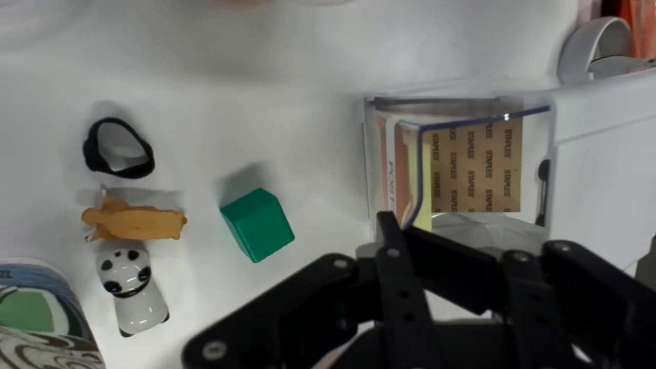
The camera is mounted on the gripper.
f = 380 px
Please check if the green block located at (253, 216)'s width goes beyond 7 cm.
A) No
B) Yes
A
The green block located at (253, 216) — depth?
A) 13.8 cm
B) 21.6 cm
B
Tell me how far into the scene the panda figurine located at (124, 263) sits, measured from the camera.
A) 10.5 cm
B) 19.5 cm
B
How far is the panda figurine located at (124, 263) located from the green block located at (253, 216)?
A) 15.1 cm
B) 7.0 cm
B
